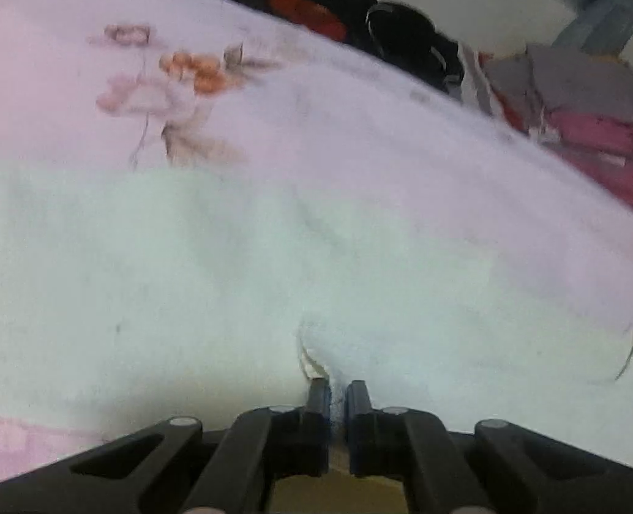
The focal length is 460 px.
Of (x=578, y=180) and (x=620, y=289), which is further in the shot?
(x=578, y=180)

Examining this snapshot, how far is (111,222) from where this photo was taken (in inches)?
6.82

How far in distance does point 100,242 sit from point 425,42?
3.384 ft

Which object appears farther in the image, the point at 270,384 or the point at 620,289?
the point at 620,289

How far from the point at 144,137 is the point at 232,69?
0.09 metres

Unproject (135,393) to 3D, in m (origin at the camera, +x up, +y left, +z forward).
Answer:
(-0.044, 0.060, 0.135)

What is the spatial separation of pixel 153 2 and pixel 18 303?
0.906ft

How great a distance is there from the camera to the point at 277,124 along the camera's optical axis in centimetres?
25.2

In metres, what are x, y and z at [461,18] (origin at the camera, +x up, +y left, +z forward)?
(0.939, -0.551, 1.516)

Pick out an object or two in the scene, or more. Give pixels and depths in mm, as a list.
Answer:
- pale white garment [118,283]: 158 mm
- pink floral bedspread [289,123]: 256 mm

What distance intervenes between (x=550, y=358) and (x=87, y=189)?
243 millimetres

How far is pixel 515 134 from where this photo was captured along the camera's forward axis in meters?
0.38

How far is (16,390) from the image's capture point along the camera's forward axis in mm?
118

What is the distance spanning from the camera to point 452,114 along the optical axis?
1.156 feet

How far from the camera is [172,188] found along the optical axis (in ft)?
0.64

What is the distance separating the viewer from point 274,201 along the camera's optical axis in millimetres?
212

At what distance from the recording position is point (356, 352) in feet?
0.57

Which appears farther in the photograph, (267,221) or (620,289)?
(620,289)
